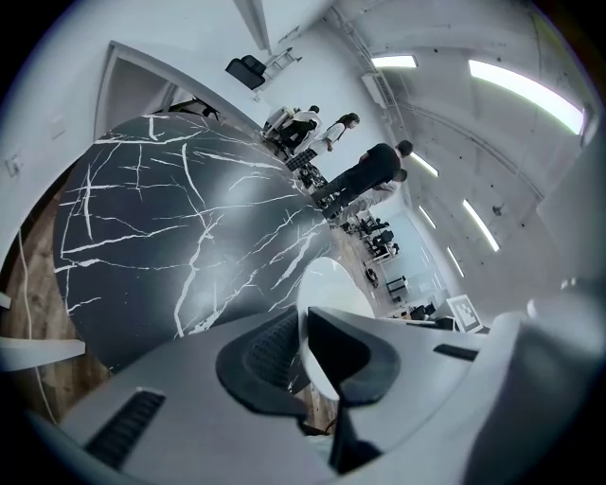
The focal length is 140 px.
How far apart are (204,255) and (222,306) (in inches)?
3.17

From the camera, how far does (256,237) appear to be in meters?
0.294

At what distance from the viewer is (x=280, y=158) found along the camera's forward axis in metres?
2.804

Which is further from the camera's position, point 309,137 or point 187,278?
point 309,137

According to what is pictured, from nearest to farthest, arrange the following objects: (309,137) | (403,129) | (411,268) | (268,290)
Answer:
(268,290), (309,137), (403,129), (411,268)

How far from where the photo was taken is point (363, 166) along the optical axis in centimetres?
162.5

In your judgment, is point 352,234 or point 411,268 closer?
point 352,234

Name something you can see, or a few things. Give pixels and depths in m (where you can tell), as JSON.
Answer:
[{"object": "table", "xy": [180, 227], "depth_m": 0.178}, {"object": "plate", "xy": [327, 289]}]

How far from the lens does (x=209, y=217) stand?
228mm

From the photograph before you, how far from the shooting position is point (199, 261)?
0.597 feet

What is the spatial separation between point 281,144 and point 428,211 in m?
6.382

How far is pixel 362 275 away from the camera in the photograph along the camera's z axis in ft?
10.899

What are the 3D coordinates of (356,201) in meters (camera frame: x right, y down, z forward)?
(1.038, -0.773, 2.619)

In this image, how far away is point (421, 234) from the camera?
4.965 meters

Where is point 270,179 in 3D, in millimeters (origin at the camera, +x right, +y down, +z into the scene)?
(-111, -214, 467)

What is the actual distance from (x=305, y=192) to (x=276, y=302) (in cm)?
55.3

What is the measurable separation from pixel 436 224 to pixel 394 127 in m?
4.190

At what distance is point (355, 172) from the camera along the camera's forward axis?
1698mm
